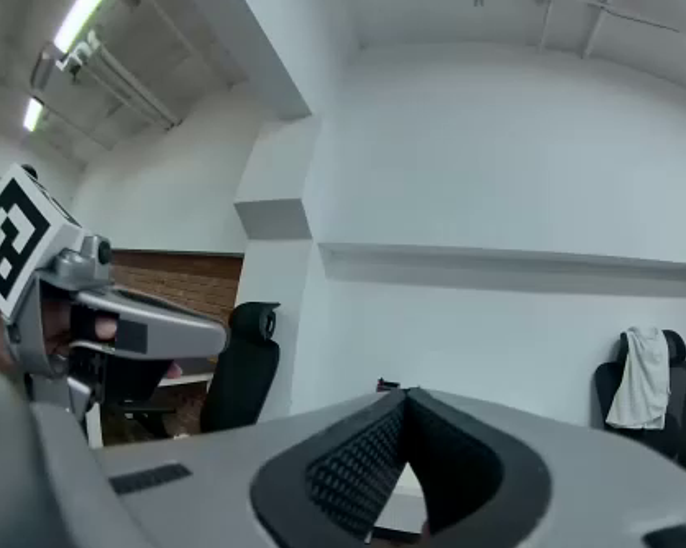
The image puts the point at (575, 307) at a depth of 0.84 m.
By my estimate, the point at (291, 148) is 1.23 m from the camera.
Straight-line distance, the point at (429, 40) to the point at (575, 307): 2.15 m.
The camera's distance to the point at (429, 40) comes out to 1.41 m.
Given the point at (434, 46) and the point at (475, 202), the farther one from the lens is the point at (434, 46).
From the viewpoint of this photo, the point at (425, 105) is 1.22 m away.
